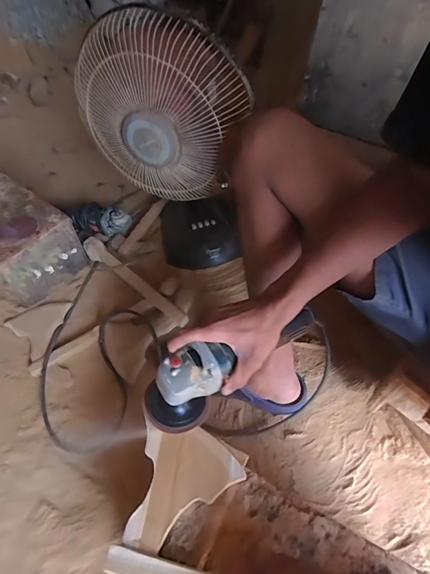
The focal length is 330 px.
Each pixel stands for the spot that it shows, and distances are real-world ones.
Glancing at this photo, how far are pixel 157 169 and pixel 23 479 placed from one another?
2.032 ft

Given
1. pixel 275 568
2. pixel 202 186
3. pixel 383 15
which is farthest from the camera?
pixel 202 186

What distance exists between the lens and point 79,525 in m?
0.56

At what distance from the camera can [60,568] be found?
0.52 m

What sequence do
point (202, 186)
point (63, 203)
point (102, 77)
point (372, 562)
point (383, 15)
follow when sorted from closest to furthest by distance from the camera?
1. point (372, 562)
2. point (383, 15)
3. point (102, 77)
4. point (202, 186)
5. point (63, 203)

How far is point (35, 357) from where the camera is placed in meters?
0.75

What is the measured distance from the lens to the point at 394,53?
1.627 ft

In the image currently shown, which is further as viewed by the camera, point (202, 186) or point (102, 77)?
point (202, 186)

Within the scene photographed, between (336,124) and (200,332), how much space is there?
1.550 feet

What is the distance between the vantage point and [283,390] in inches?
24.57

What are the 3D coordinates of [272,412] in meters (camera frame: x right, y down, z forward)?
(0.110, 0.240, 0.651)

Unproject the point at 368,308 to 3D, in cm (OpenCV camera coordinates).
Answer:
(22.1, 3.1, 48.8)

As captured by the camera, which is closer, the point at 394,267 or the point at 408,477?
the point at 394,267

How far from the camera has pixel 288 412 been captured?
64.0 cm

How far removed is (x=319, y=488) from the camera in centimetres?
57.8

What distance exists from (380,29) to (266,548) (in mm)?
719

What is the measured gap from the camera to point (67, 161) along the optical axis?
44.39 inches

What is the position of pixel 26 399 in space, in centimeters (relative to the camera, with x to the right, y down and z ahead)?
(-38.8, 23.0, 68.2)

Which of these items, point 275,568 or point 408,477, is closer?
point 275,568

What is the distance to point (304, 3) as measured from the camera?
0.92m

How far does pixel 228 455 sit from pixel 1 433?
473mm

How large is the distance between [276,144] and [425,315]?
0.30m

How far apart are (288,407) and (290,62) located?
1014 mm
